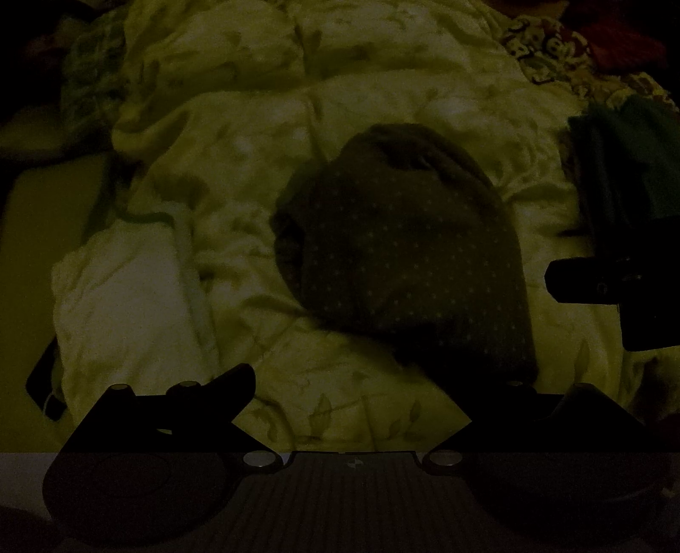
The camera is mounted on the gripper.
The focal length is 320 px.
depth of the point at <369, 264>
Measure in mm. 250
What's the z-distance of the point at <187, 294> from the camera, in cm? 29
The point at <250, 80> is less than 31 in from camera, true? Yep.
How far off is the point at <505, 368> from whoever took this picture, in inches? 9
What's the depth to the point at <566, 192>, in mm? 305
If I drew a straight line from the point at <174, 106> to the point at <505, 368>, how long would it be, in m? 0.50
